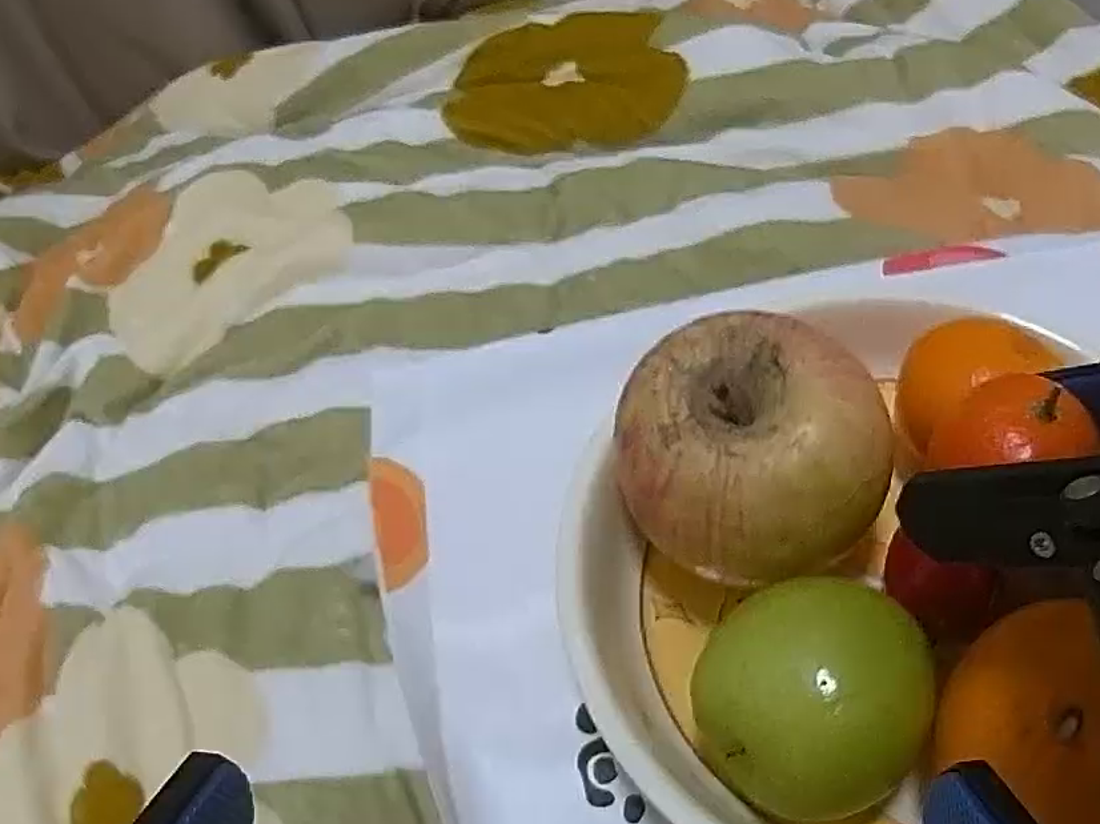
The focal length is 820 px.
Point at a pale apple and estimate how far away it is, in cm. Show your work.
Location: (755, 434)
Endpoints: (618, 478), (888, 414)
Size in the image = √((888 − 618)² + (478 − 414)²) = 277 px
True size ≈ 6.8 cm
Depth = focal length × true size / size in the image = 820 × 6.8 / 277 = 20.1 cm
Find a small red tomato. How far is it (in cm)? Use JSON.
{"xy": [947, 597], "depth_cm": 17.4}
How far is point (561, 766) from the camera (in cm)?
20.6
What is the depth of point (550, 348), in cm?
32.0
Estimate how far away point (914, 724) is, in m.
0.161
